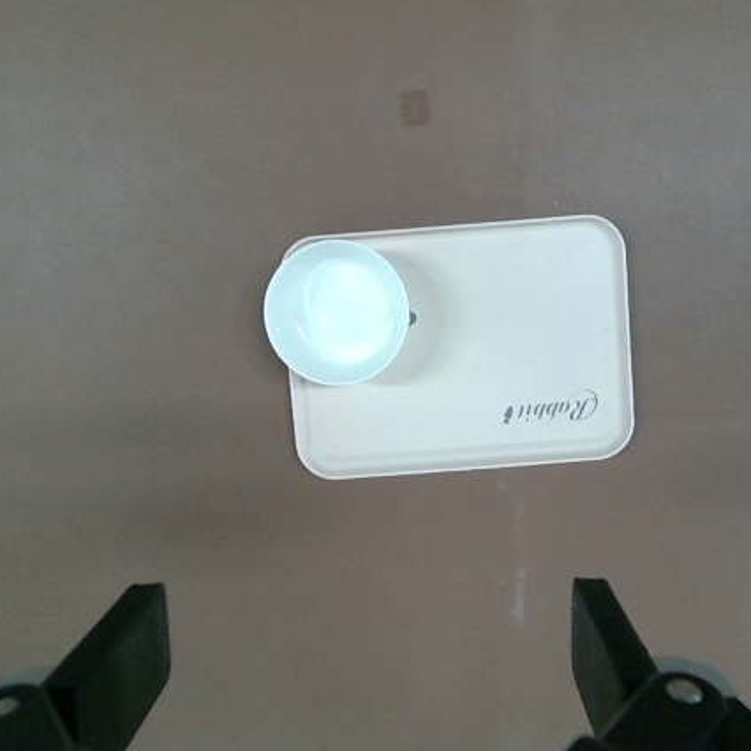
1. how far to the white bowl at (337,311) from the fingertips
44.0 centimetres
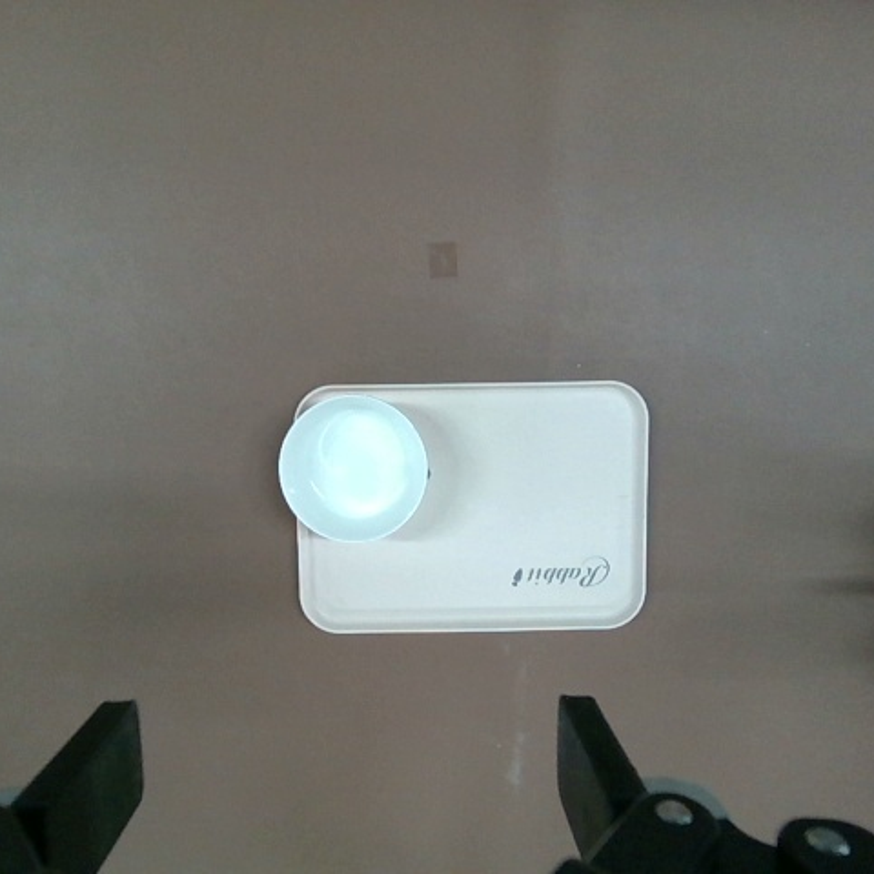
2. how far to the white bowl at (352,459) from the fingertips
43.8 centimetres
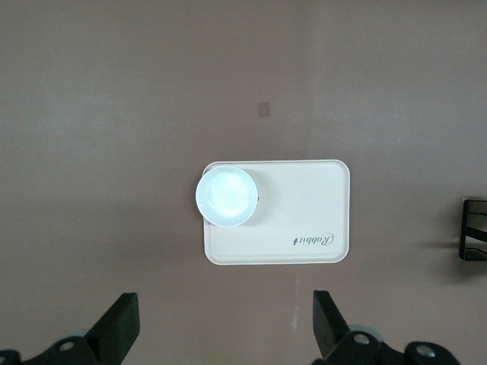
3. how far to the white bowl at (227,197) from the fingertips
44.0 centimetres
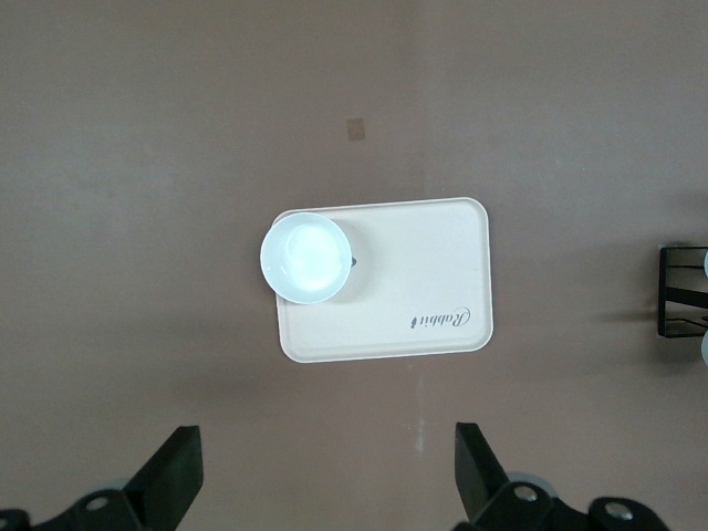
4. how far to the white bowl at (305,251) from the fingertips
43.9 centimetres
